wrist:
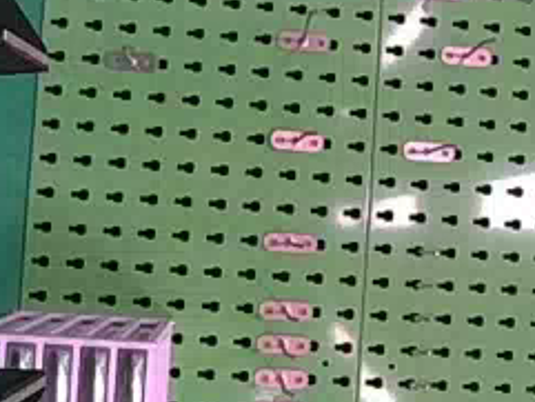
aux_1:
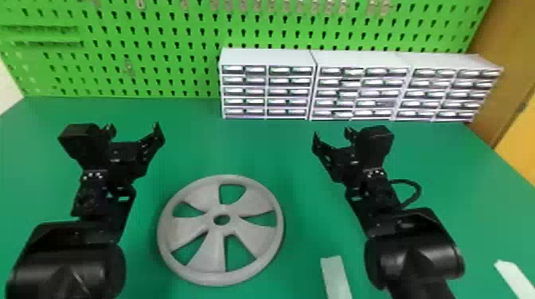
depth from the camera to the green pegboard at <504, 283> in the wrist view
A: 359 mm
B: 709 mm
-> B
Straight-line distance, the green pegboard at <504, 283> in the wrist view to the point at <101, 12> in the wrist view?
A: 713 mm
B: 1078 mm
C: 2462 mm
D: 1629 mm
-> A
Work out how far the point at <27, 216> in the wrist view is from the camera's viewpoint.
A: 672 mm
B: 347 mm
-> A
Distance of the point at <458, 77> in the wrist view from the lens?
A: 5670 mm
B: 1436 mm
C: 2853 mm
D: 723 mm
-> D
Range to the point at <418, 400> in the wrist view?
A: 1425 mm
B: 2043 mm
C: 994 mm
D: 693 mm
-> D
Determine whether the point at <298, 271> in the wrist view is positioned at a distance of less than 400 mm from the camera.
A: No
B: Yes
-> A
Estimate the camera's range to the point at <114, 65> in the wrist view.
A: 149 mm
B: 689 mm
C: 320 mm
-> B
